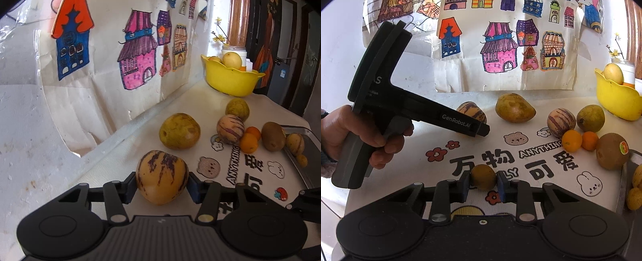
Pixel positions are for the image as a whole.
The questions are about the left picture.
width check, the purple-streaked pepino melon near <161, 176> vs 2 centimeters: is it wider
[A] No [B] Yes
B
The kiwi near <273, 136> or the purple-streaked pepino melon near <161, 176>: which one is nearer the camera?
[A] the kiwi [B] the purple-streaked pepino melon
B
